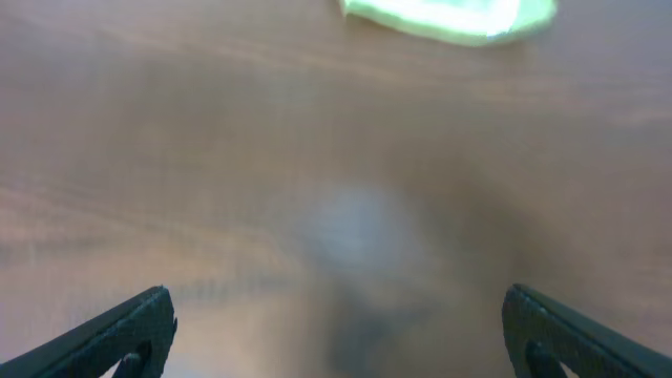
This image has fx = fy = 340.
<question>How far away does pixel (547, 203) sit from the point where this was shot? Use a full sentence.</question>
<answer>The depth at pixel (547, 203) is 24.4 centimetres.</answer>
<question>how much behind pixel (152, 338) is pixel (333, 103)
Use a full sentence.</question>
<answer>The depth of pixel (333, 103) exceeds that of pixel (152, 338) by 20.7 centimetres.</answer>
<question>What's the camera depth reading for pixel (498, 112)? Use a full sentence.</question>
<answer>The depth of pixel (498, 112) is 29.5 centimetres.</answer>
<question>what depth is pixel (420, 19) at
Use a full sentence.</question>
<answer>Relative to the camera, pixel (420, 19) sits at a depth of 35.3 centimetres.</answer>
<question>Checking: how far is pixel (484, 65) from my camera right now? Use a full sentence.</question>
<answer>Pixel (484, 65) is at a depth of 33.2 centimetres.</answer>
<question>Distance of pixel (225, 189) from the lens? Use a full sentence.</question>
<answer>From where the picture was taken, pixel (225, 189) is about 23.9 centimetres away.</answer>
